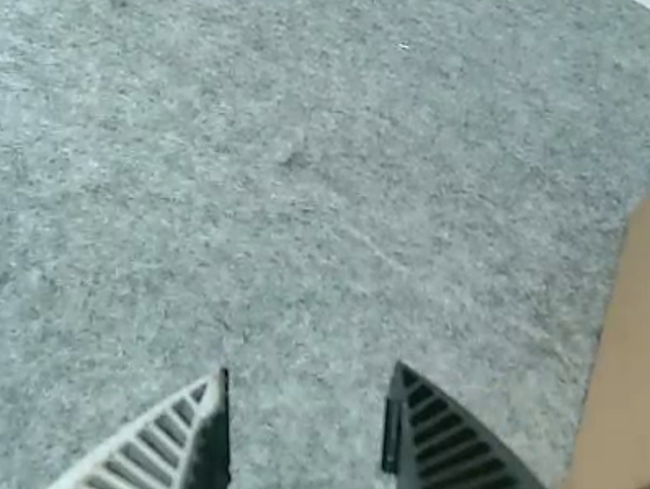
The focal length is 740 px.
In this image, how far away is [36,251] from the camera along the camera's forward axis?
259mm

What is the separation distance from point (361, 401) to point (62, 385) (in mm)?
103

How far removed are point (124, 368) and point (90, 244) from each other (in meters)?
0.050

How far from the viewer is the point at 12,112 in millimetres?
287

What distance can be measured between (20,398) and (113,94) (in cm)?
13.6

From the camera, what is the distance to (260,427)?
0.248 meters

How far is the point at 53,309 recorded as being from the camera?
0.249 metres

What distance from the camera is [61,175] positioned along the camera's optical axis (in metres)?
0.278

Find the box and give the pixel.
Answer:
(636,345)

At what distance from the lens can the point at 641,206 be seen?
1.203ft

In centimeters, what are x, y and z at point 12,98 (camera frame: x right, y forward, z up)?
(-12.3, 29.0, 5.7)

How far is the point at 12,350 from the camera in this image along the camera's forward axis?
0.779 ft

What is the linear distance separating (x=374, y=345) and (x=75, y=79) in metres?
0.164

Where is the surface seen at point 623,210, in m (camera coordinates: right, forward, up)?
(0.149, 0.374, 0.017)

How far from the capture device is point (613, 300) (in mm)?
336
